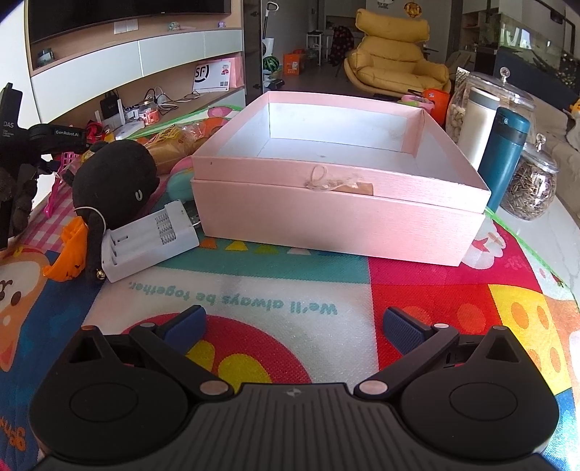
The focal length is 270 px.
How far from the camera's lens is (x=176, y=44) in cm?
105.6

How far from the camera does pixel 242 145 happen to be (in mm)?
234

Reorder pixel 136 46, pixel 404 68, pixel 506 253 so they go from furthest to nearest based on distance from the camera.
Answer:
pixel 404 68
pixel 136 46
pixel 506 253

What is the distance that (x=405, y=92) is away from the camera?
1.444 meters

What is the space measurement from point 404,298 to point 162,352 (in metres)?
0.143

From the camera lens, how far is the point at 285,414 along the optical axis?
0.047 m

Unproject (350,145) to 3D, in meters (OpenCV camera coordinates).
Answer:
(0.072, -0.123, 0.318)

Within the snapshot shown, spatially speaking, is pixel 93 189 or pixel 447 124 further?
pixel 447 124

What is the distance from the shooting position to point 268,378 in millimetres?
125

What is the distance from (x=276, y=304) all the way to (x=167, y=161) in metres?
0.208

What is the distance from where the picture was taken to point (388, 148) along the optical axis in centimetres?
31.2

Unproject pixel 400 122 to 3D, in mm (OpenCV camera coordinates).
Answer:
(130, -146, 285)

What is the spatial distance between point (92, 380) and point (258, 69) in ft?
8.738

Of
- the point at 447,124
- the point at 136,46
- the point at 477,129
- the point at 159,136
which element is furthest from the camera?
the point at 136,46

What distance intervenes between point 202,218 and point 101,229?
8.7 cm

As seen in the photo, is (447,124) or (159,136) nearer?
(159,136)

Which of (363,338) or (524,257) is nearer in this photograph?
(363,338)

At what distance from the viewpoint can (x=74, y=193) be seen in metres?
0.171

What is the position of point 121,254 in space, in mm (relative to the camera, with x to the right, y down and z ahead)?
(-127, 8, 170)

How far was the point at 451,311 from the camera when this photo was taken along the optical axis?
0.150 m

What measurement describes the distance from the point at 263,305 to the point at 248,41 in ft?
7.950

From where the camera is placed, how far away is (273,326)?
148 millimetres

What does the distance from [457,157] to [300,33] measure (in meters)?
5.276
